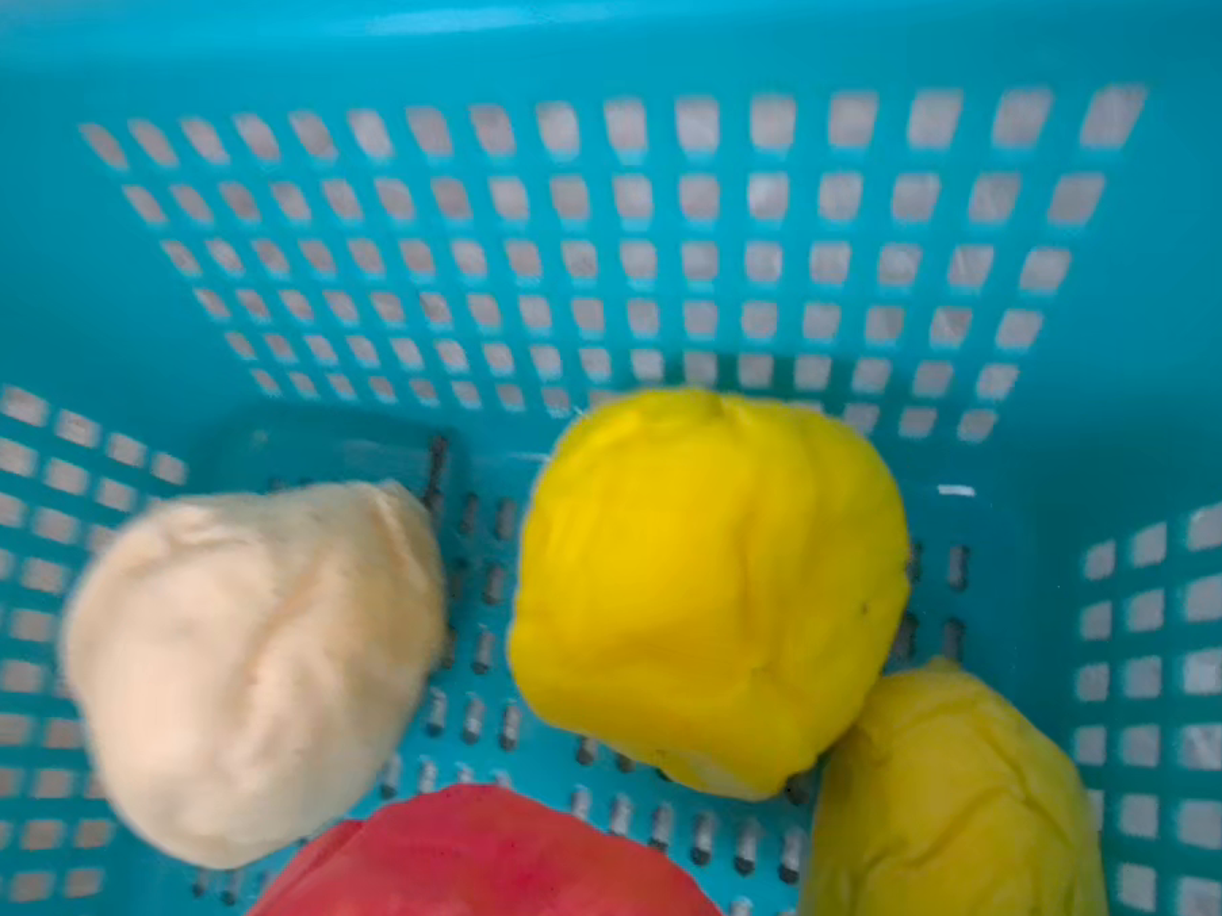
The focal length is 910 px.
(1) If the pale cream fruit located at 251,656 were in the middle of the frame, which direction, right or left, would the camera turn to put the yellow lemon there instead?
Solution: right
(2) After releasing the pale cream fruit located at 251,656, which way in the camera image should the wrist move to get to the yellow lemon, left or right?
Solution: right
